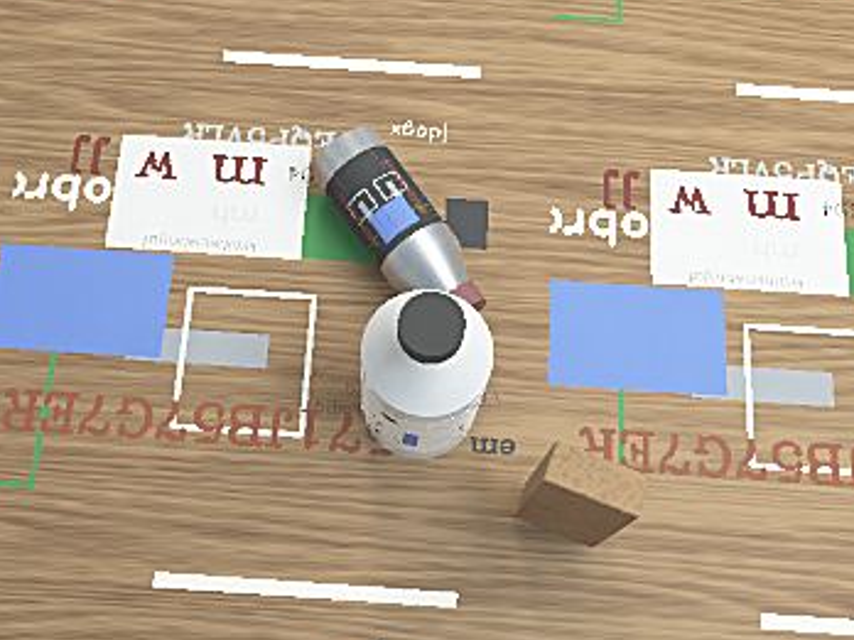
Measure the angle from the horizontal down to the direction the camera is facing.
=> 71°
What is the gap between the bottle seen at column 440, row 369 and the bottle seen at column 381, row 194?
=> 0.6 cm
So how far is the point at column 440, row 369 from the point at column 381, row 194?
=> 14.5 cm
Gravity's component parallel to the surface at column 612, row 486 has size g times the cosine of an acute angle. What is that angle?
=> 90°
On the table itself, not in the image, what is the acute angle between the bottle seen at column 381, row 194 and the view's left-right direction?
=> 55°
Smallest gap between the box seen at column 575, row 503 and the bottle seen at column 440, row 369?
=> 4.1 cm
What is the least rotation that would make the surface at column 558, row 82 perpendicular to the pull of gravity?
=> 0°
